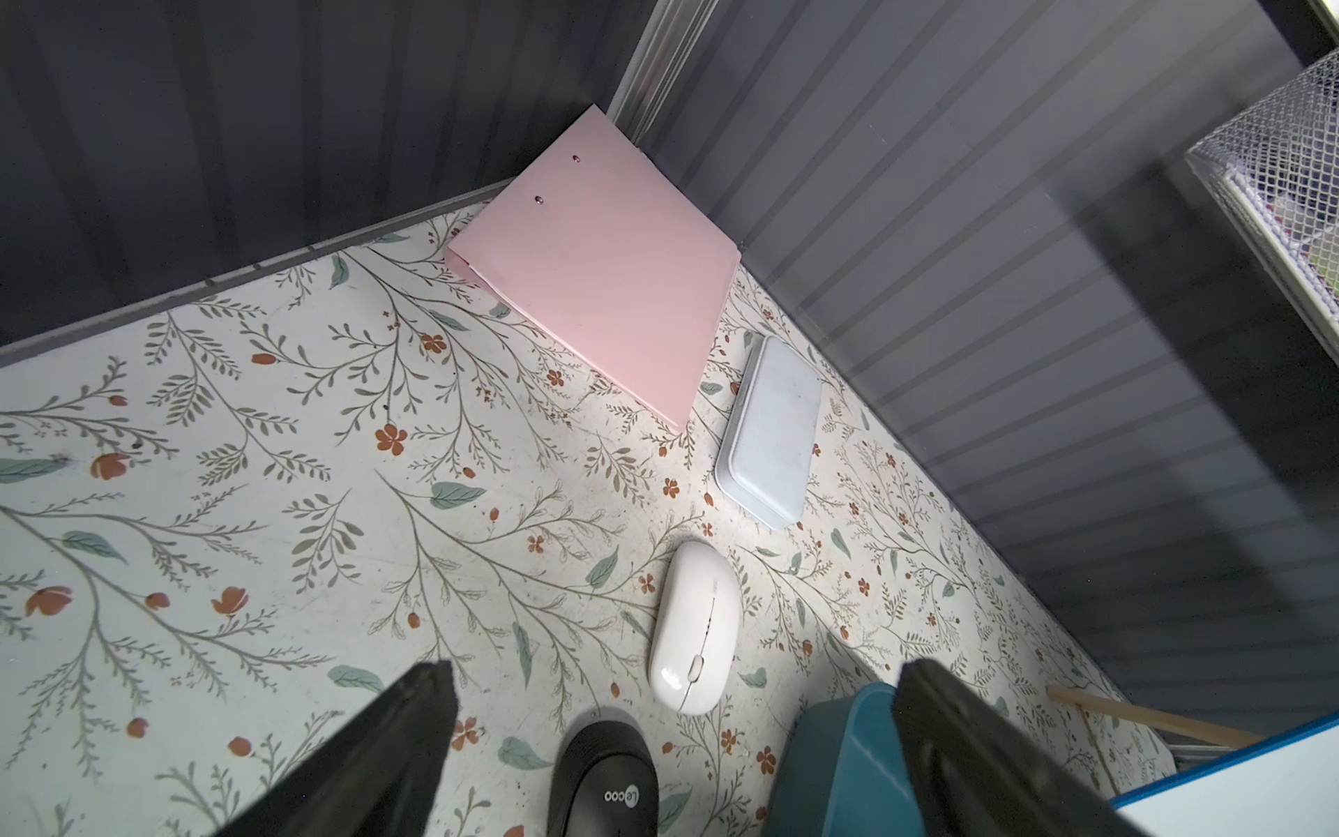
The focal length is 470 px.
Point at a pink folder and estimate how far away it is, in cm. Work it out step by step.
Position in the image: (593, 248)
Edge pixels: (514, 180), (716, 328)
Size in pixels = sqrt((716 - 514)**2 + (328 - 180)**2) = 250 px
True size ~ 23.9 cm
Distance from the camera = focal length * true size / size in pixels = 470 * 23.9 / 250 = 44.9 cm
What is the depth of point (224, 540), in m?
0.232
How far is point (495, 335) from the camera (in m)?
0.369
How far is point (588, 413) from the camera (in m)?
0.384
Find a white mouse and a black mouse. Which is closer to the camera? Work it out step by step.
White mouse: pixel (699, 597), depth ~ 33.2 cm
Black mouse: pixel (607, 789), depth ~ 25.0 cm
Comparison: 25.0 < 33.2
Closer: black mouse
